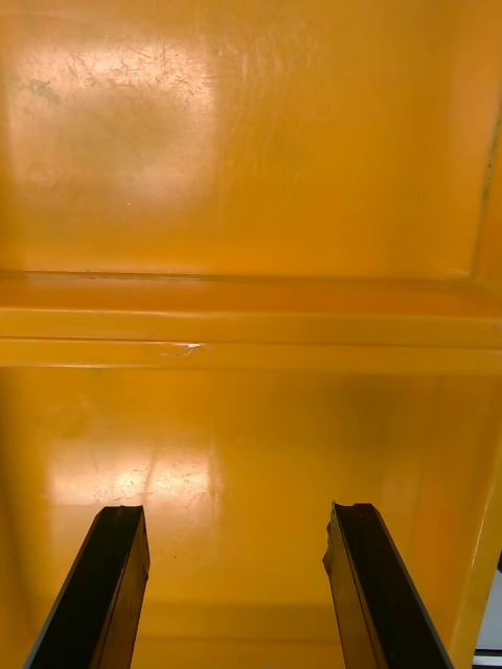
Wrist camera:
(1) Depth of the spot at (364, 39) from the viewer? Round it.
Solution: approximately 21 centimeters
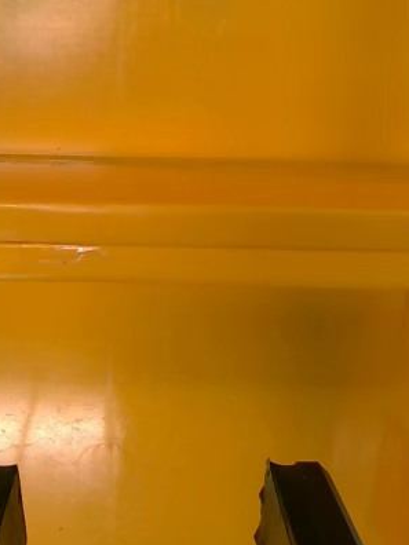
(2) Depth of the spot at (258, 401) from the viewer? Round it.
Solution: approximately 30 centimeters
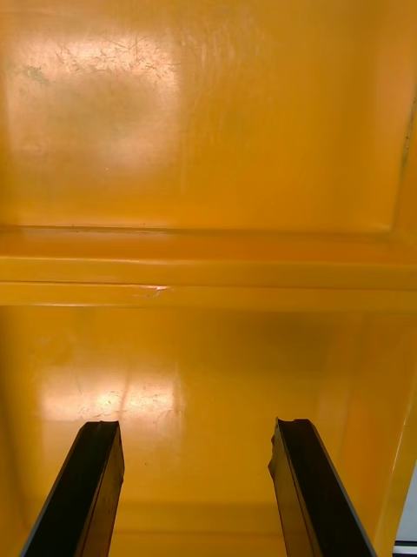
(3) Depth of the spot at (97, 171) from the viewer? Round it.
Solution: approximately 24 centimeters
